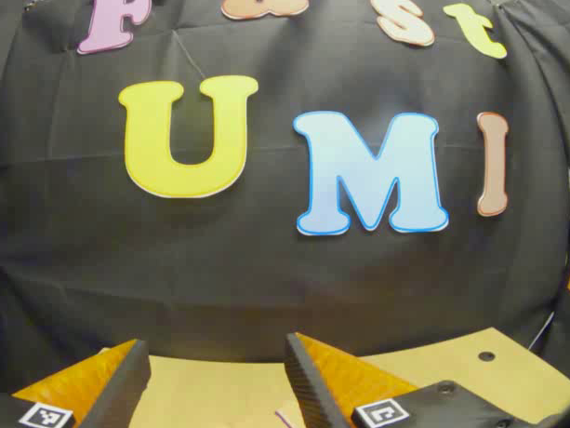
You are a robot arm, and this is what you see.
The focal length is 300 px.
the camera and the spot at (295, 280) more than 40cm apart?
yep
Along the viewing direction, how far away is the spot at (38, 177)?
65.3cm
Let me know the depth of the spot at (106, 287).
65.2cm
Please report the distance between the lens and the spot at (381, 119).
76.3cm
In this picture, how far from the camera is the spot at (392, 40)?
79.4cm
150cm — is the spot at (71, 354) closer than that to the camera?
yep
